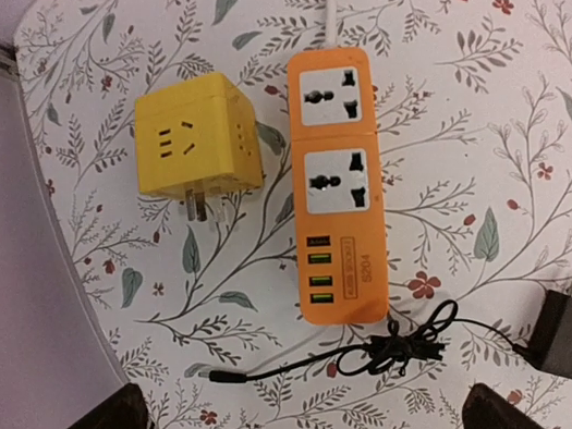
depth of the spot at pixel (262, 32) (inches): 9.7
the spot at pixel (122, 88) depth value (inches): 10.8
the spot at pixel (69, 56) depth (inches): 11.6
Euclidean distance the spot at pixel (262, 32) to the spot at pixel (219, 187) (inches): 4.8
the spot at pixel (219, 187) depth (from camera) (inches): 8.7
